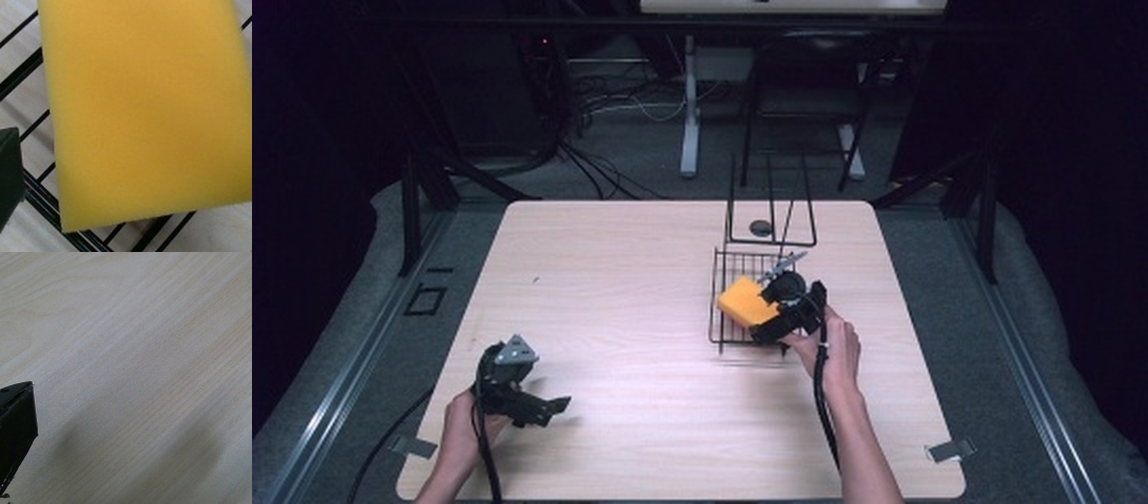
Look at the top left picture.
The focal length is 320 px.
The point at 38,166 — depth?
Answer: 159 millimetres.
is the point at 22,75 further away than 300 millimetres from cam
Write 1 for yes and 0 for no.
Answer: 0
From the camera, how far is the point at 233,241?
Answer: 158 millimetres.
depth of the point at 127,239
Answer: 155 millimetres.
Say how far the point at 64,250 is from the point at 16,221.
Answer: 26 millimetres.
